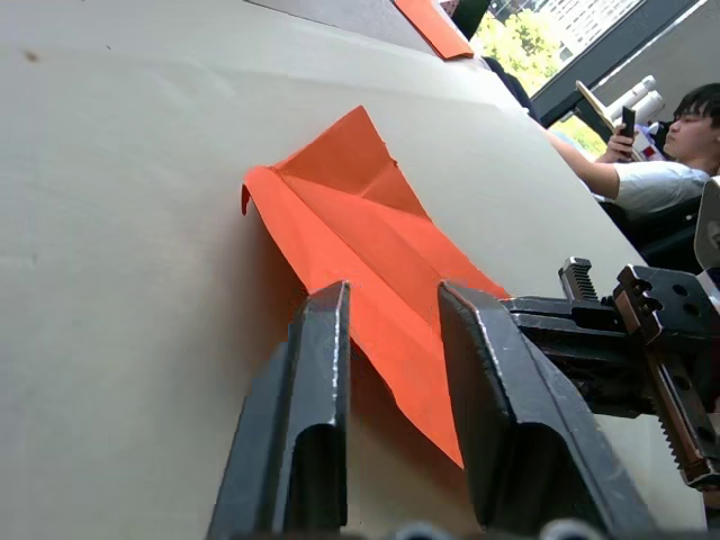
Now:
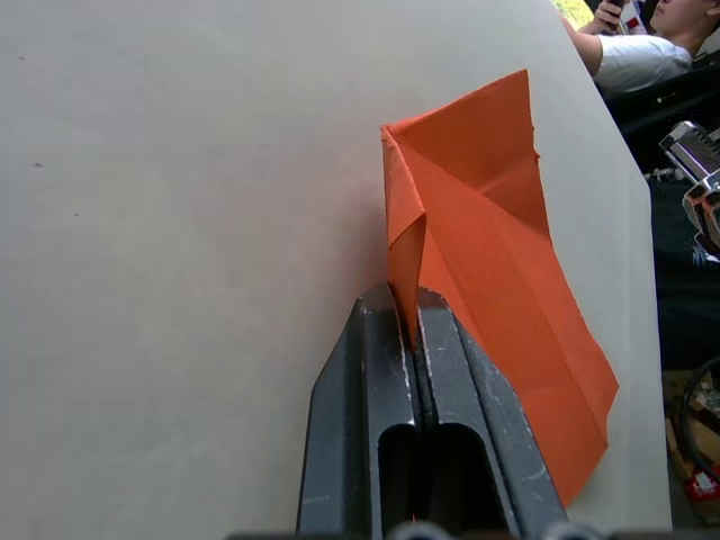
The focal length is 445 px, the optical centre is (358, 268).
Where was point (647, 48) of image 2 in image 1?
[664, 172]
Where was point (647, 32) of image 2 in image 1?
[664, 158]
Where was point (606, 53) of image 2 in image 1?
[623, 178]
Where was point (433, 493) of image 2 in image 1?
on the gripper
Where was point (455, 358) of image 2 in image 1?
on the gripper
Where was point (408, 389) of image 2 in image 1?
on the gripper
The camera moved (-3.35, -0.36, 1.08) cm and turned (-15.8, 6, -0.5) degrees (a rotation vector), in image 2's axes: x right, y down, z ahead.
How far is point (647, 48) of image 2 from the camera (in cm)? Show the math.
In image 1: (664, 172)
Lens distortion: small
Without the rotation = (664, 172) rotated by (15.8, -6, 0.5) degrees = (627, 46)
Shift in x = 627 - 647 = -20 px
Pixels from centre = 627 - 358 = 269 px
Depth = (focal length × move right - pixels from centre × move ahead) / shift = (445 × (-3.35) - 269 × 1.08) / (-20) = (-1490.75 - 290.52) / (-20) = -1781.27 / (-20) = 89.1 cm
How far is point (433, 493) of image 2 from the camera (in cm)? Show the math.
In image 1: it moves with the camera, so can't triangulate
Depth by eye ≈ 6.4 cm
